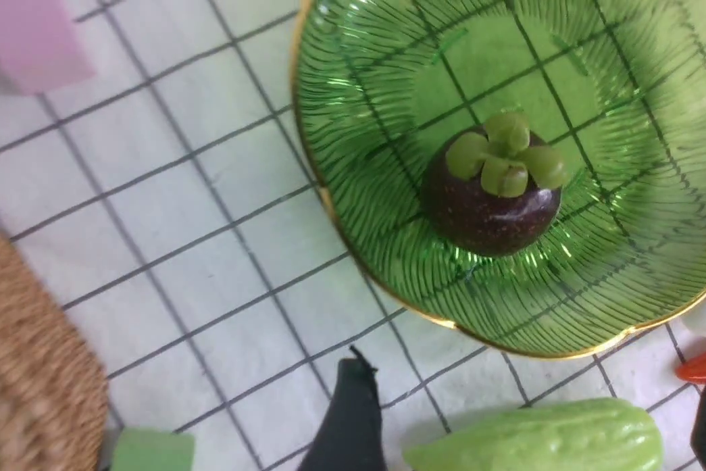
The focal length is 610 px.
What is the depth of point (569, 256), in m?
0.336
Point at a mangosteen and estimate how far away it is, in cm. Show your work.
Position in the image: (495, 176)
Edge pixels: (442, 236), (544, 142)
Apparent size = sqrt((544 - 442)**2 + (236 - 142)**2) = 139 px
True size ~ 6.4 cm
Depth = focal length * true size / apparent size = 610 * 6.4 / 139 = 28.1 cm
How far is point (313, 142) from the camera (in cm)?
30.5
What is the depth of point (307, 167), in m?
0.330
